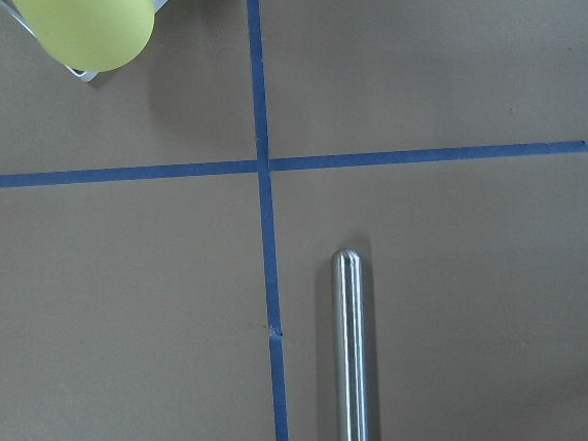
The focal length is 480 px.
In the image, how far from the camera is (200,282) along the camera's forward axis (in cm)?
38.2

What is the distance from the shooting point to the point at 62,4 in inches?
9.69

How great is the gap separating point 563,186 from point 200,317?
316mm

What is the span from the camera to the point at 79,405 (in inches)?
14.82

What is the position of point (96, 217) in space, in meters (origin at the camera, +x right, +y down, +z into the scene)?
(-0.157, -0.002, 0.379)

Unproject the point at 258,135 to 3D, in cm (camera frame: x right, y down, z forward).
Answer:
(-2.8, -6.8, 38.5)

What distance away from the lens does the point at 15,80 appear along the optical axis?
1.238 ft

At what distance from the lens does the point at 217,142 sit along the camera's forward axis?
384 mm

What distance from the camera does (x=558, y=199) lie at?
1.299 ft

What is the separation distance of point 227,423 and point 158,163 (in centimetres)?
21.5

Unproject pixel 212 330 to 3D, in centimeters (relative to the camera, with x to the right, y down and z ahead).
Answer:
(-6.6, 8.8, 38.2)

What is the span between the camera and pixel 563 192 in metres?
0.396

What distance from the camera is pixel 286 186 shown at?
0.386 metres

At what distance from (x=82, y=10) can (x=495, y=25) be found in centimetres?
31.5

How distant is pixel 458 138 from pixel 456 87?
0.135 ft

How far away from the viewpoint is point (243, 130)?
1.263 feet

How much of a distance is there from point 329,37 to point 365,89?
0.051 m

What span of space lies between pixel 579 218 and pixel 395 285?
0.535 feet
